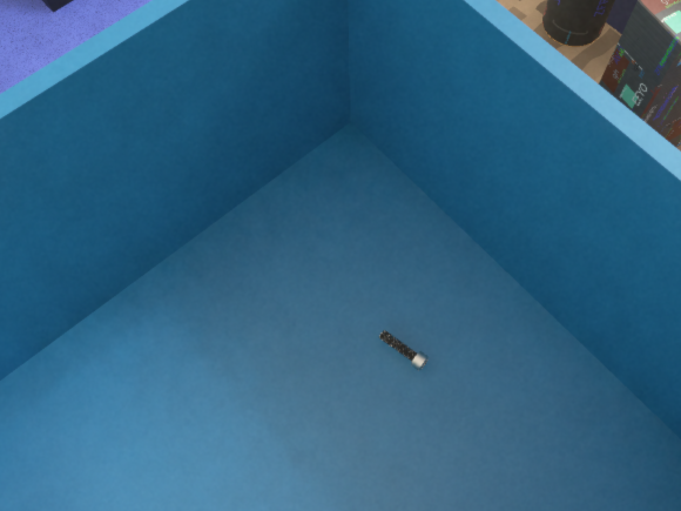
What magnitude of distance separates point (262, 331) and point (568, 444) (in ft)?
0.751

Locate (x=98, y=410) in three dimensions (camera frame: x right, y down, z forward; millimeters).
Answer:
(-168, 107, 529)

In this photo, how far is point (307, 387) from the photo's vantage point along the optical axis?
1.743 feet

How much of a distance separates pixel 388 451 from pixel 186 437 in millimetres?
138

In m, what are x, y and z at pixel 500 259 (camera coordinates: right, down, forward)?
(0.119, 0.003, 0.557)

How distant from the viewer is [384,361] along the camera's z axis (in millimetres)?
537

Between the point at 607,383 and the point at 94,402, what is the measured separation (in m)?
0.360

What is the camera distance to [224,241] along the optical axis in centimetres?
57.9

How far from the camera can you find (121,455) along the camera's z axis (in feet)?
1.692

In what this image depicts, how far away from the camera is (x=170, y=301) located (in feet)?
1.838

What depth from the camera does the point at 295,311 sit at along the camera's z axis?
554 mm

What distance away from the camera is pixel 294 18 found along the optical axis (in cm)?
46.8

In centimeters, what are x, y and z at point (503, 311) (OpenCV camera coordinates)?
(12.0, 4.2, 55.0)

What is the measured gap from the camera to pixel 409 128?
0.541m

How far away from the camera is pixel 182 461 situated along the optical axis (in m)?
0.513
